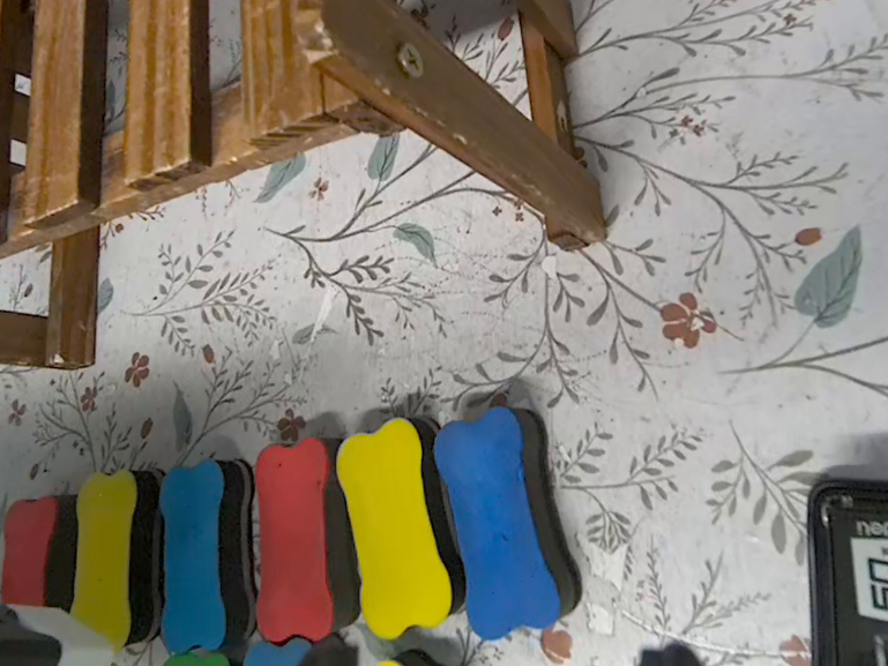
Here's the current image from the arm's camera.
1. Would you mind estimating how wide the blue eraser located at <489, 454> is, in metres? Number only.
0.037
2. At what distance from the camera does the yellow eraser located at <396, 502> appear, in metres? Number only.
0.297
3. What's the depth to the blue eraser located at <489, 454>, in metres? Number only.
0.283
